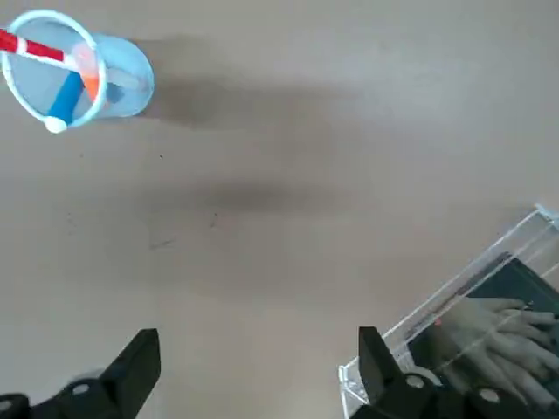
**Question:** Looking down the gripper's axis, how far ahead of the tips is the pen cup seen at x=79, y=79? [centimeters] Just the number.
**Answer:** 17.5

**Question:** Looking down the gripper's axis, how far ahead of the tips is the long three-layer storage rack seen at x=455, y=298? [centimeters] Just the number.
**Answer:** 24.0

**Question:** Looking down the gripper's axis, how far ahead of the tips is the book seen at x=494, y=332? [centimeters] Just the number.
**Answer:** 17.3

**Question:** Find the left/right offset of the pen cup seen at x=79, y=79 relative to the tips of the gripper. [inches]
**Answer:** left 7.1

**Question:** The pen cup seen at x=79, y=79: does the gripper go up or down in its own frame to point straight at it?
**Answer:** up

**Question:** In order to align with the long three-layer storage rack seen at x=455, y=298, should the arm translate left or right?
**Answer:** right

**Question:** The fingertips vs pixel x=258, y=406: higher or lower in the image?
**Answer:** higher

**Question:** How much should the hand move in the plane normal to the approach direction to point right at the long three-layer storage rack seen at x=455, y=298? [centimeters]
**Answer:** right 21.7, down 7.8

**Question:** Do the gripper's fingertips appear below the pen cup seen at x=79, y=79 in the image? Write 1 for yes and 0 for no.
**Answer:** 1

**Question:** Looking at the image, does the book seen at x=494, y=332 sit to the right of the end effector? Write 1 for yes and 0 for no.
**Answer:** 1

